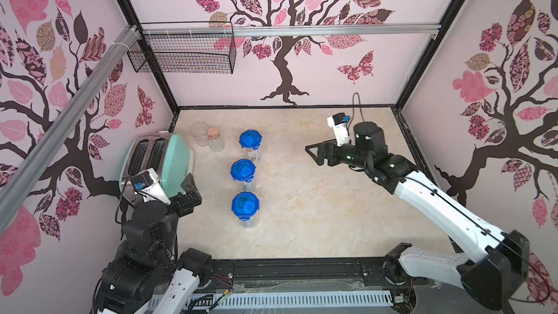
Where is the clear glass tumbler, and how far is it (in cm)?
(199, 130), 108.8 cm
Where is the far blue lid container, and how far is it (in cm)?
(251, 140), 92.7 cm
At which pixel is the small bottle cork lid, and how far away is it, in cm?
(213, 133), 99.3 cm
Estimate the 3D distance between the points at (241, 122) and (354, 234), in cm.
70.2
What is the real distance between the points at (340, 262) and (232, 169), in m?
0.483
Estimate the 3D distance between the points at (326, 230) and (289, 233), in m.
0.133
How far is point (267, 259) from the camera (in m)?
0.799
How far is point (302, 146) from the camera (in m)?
1.088
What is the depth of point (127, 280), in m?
0.397
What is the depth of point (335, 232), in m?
0.843
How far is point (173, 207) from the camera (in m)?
0.534
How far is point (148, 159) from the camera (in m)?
0.816
